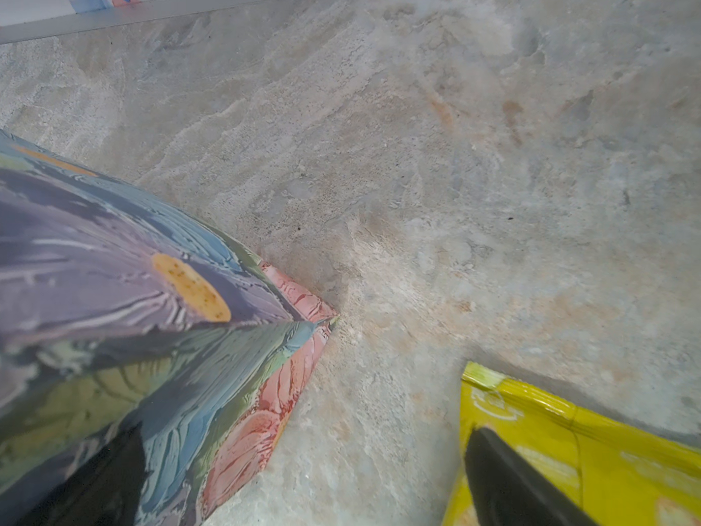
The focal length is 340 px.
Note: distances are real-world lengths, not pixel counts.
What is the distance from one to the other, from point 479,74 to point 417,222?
10.5 centimetres

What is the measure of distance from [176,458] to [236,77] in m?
0.269

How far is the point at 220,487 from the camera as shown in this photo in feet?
0.532

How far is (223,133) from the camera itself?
0.269 m

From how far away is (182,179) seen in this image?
0.269 meters

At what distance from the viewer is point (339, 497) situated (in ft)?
0.713

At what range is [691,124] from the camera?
0.718ft

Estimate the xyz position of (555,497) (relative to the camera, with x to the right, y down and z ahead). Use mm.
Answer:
(39, 42, 73)

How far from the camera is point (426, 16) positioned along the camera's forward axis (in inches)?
10.03

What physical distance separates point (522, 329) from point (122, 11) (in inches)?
17.52

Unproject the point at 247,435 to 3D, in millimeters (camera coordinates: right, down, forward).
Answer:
(-52, 80, 167)

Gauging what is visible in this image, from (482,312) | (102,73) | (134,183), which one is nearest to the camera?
(482,312)

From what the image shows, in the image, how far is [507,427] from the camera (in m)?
0.190

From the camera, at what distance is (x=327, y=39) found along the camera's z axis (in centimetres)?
26.5

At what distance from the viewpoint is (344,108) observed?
0.836ft

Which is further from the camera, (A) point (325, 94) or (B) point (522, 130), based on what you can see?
(A) point (325, 94)

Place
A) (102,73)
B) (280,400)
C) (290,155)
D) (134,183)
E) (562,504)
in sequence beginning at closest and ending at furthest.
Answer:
(562,504)
(280,400)
(290,155)
(134,183)
(102,73)

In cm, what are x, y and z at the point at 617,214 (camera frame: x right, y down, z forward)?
(15.1, -2.7, 21.8)

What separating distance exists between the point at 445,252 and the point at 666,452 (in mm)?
137

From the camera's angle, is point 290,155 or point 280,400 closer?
point 280,400

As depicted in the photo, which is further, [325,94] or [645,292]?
[325,94]

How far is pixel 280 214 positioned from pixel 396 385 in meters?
0.136

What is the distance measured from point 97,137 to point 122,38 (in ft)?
0.320
